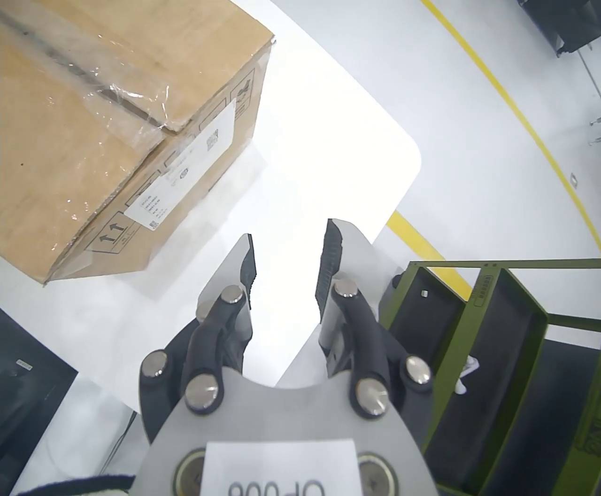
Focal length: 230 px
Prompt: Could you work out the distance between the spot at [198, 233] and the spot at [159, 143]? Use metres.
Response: 0.169 m

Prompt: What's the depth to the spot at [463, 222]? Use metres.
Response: 1.265 m

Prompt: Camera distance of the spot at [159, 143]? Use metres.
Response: 0.151 m

